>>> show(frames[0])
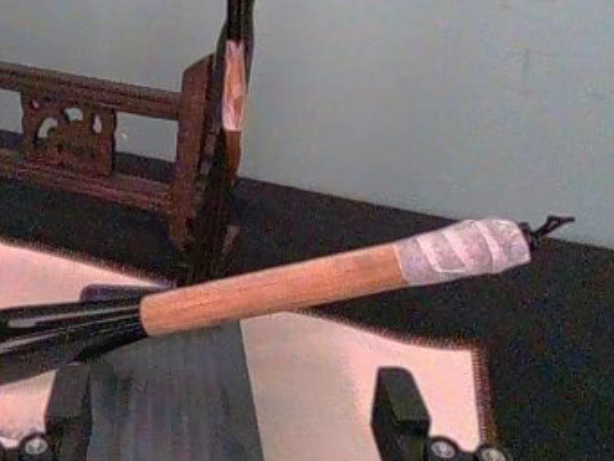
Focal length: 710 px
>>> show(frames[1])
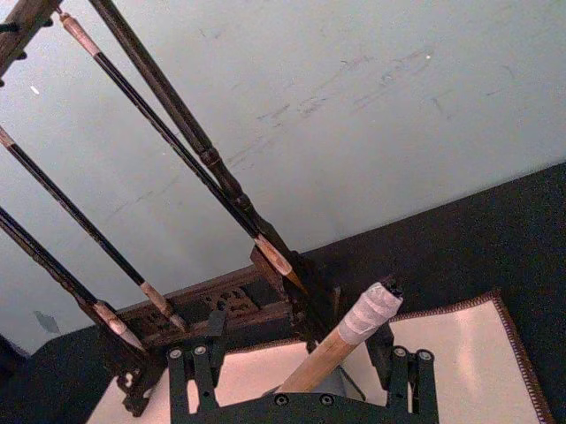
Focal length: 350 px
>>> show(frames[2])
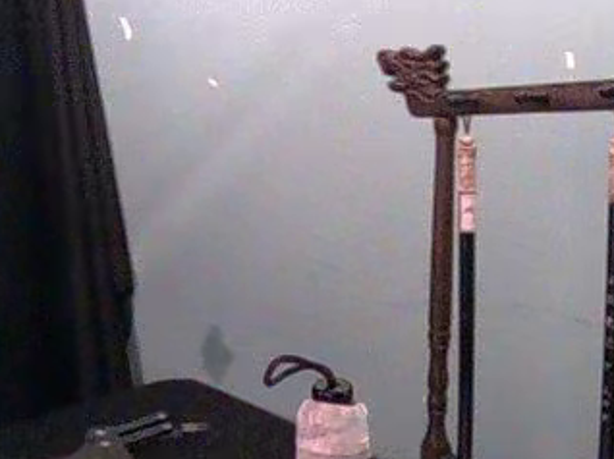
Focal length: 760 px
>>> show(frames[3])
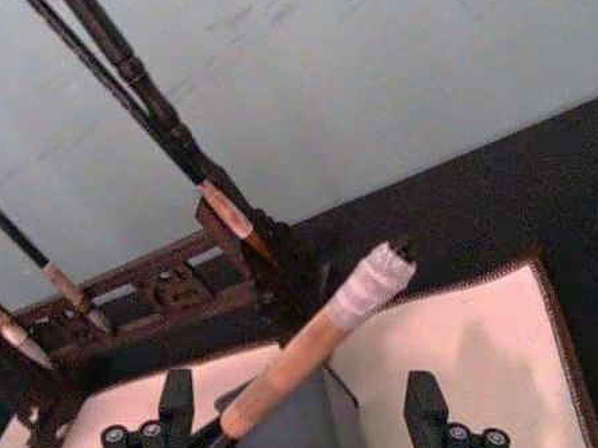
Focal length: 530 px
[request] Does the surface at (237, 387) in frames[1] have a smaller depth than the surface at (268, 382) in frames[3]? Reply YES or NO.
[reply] NO
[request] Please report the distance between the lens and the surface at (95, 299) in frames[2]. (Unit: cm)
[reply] 105.7
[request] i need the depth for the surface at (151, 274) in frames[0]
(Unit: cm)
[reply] 37.1
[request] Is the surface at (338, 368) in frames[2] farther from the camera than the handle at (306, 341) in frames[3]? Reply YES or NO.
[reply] YES
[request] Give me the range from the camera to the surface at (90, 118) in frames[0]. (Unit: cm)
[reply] 31.9
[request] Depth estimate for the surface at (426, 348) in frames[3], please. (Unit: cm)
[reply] 29.5
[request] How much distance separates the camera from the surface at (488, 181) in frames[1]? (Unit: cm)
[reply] 37.0
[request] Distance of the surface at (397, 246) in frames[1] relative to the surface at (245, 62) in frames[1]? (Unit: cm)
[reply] 25.4
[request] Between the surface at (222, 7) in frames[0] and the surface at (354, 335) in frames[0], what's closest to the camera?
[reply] surface at (354, 335) in frames[0]
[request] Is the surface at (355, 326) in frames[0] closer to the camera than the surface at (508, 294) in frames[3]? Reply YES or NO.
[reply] NO
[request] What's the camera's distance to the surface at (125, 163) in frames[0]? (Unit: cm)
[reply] 49.5
